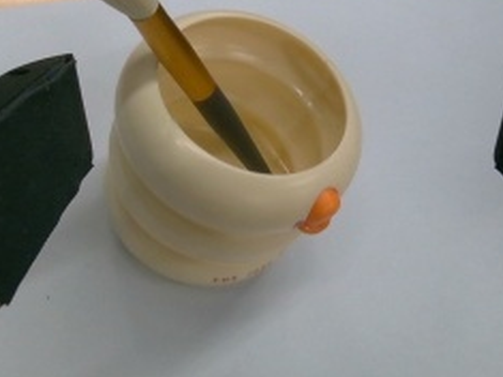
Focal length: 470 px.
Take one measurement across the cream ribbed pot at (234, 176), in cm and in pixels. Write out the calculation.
Real size ≈ 12.3 cm
Edges: (121, 236), (316, 47)
Size in the image = √((316 - 121)² + (236 - 47)²) = 272 px
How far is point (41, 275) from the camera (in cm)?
20.8
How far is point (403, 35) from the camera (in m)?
0.423
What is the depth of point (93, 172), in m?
0.245
